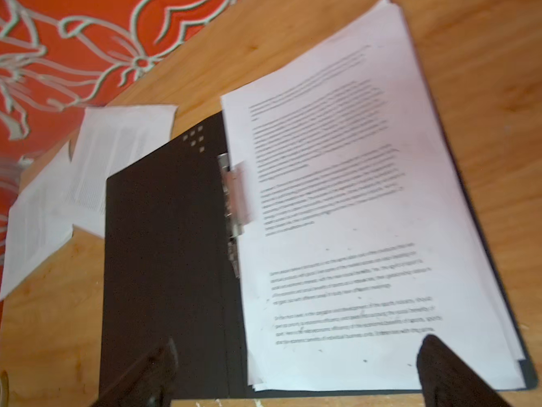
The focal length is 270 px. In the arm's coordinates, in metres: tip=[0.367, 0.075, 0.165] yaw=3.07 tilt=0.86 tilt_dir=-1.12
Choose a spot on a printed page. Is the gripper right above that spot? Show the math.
Printed page: at (366, 270)
Spot straight below the gripper: (389, 303)
Offset right in the image ≈ -0.018 m
Offset up in the image ≈ 0.024 m
Image right, in the arm's axes = (cos(yaw), sin(yaw)) = (cos(3.07), sin(3.07)) = (-0.997, 0.072)
Image up, in the arm's axes = (-sin(yaw), cos(yaw)) = (-0.072, -0.997)
Move = offset right × image right + offset up × image up = -0.018 × (-0.997, 0.072) + 0.024 × (-0.072, -0.997) = (0.016, -0.025) m
New position = tip + move = (0.367, 0.075) + (0.016, -0.025) = (0.383, 0.050) m
Length of the move = √(0.016² + (-0.025)²) = 0.030 m
Lined up (within 0.02 m)? 0.030 ≥ 0.02, so no
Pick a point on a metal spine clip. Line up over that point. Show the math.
Metal spine clip: at (228, 177)
Spot straight below the gripper: (389, 303)
Offset right in the image ≈ -0.169 m
Offset up in the image ≈ 0.122 m
Image right, in the arm's axes = (cos(yaw), sin(yaw)) = (cos(3.07), sin(3.07)) = (-0.997, 0.072)
Image up, in the arm's axes = (-sin(yaw), cos(yaw)) = (-0.072, -0.997)
Move = offset right × image right + offset up × image up = -0.169 × (-0.997, 0.072) + 0.122 × (-0.072, -0.997) = (0.160, -0.134) m
New position = tip + move = (0.367, 0.075) + (0.160, -0.134) = (0.527, -0.059) m
Length of the move = √(0.160² + (-0.134)²) = 0.209 m
Lined up before moving (within 0.02 m)? 0.209 ≥ 0.02, so no
